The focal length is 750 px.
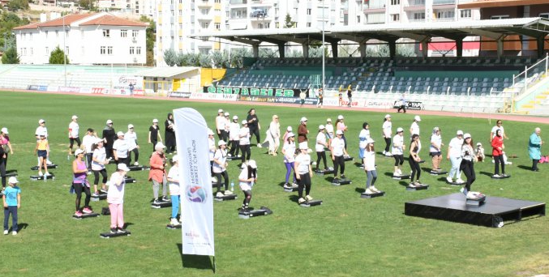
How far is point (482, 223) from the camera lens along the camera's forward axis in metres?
18.5

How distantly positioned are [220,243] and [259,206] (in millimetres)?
3936

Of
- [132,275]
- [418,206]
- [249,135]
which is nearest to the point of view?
[132,275]

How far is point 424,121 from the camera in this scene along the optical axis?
1684 inches

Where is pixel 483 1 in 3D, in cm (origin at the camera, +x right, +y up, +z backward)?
(1672, 1099, -6106)

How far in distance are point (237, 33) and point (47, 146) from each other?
151 feet

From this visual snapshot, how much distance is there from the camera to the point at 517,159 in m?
29.2

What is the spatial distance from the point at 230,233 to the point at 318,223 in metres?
2.37

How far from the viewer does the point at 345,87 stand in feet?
213

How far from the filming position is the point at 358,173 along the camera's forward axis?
25.9 m

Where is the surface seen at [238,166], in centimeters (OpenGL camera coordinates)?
(-131, -103, -2756)

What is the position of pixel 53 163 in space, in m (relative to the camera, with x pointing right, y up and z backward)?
(-8.14, -0.91, -27.35)

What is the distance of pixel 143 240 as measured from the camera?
663 inches

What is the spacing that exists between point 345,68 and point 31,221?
52261 millimetres

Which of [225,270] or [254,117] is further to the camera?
[254,117]

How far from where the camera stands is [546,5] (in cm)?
5829

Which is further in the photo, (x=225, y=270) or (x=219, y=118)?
(x=219, y=118)

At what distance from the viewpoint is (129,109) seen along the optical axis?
5433 cm

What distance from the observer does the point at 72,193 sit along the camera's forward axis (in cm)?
2179

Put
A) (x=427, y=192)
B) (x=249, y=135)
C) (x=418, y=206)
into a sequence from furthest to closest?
(x=249, y=135), (x=427, y=192), (x=418, y=206)

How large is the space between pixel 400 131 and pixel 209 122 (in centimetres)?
2097

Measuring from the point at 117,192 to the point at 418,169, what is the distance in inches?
412
